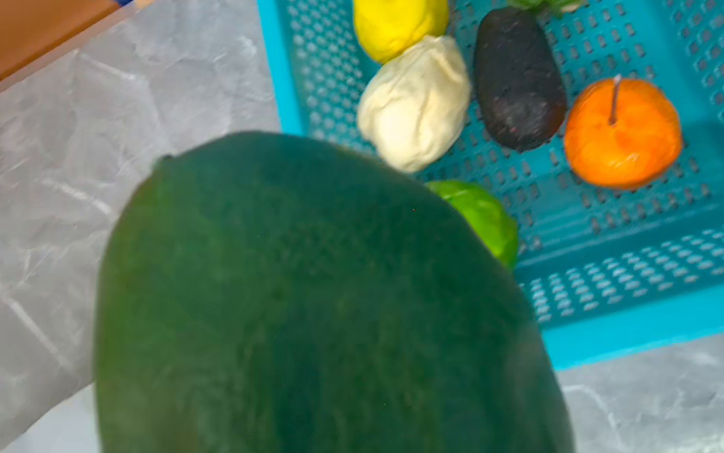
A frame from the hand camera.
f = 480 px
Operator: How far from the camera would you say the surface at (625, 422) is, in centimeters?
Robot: Roughly 29.1 cm
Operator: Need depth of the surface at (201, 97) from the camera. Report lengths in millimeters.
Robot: Roughly 436 mm
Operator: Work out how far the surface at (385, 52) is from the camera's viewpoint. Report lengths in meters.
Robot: Roughly 0.312 m
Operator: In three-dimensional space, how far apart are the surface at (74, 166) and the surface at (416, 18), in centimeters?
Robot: Roughly 38.7 cm
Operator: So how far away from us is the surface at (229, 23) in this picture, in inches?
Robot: Roughly 17.1 in
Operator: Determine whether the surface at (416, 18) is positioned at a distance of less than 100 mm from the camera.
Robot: No
